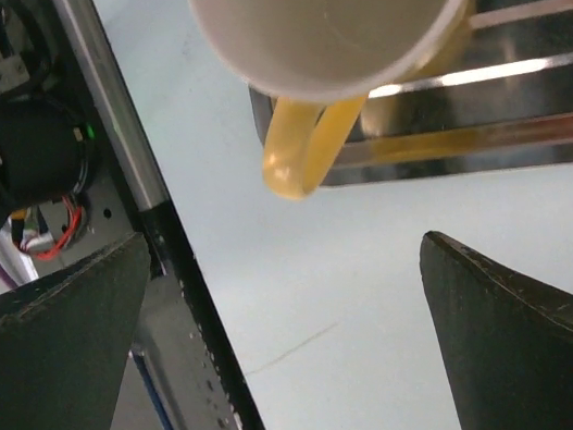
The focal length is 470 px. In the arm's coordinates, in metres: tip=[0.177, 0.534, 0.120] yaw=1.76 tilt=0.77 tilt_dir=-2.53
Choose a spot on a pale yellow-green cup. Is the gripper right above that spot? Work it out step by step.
Pale yellow-green cup: at (331, 3)
Spot straight below the gripper: (354, 186)
Offset right in the picture ≈ -0.013 m
Offset up in the picture ≈ 0.088 m
Picture right, in the arm's axes = (cos(yaw), sin(yaw)) = (cos(1.76), sin(1.76)) = (-0.188, 0.982)
Picture up, in the arm's axes = (-sin(yaw), cos(yaw)) = (-0.982, -0.188)
Move = offset right × picture right + offset up × picture up = -0.013 × (-0.188, 0.982) + 0.088 × (-0.982, -0.188) = (-0.084, -0.029) m
Goal = tip + move = (0.177, 0.534) + (-0.084, -0.029) = (0.093, 0.505) m
Length of the move = √((-0.084)² + (-0.029)²) = 0.089 m
Lined up (within 0.02 m)? 0.089 ≥ 0.02, so no
